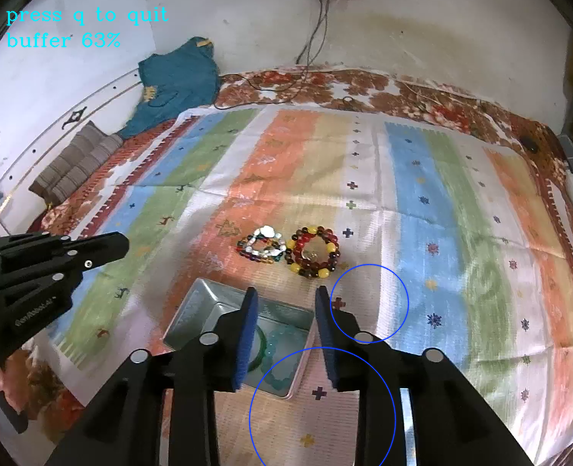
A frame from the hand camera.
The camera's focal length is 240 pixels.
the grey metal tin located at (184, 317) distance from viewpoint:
0.233 m
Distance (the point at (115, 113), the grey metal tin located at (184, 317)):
1.080 m
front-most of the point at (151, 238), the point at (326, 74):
the point at (151, 238)
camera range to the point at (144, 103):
0.756 m
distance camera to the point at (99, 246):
0.116 m
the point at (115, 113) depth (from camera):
0.764 m
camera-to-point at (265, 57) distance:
0.839 m
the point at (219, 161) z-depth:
0.508 m
